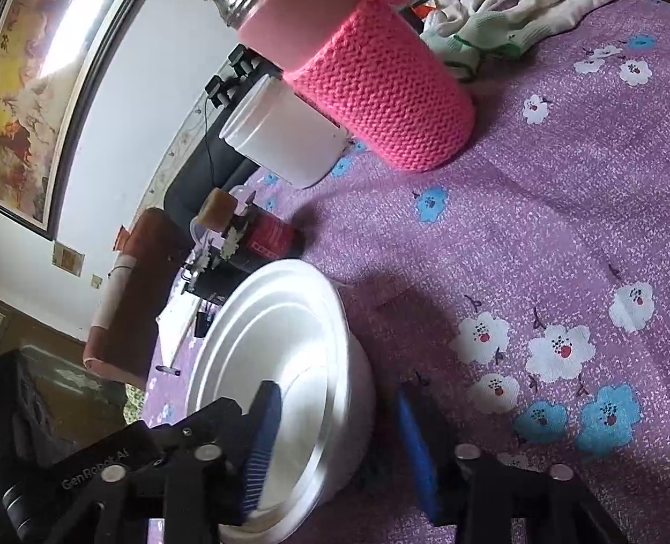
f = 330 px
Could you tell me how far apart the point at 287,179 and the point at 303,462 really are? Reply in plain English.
I get 27 centimeters.

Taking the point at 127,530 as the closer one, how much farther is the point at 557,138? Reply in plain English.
Approximately 9 centimeters.

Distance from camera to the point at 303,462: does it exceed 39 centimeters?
no

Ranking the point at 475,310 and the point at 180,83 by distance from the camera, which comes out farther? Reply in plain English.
The point at 180,83 is farther.

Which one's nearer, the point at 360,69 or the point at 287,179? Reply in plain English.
The point at 360,69, it seems.

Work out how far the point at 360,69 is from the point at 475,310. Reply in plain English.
Around 13 centimeters, point to point.

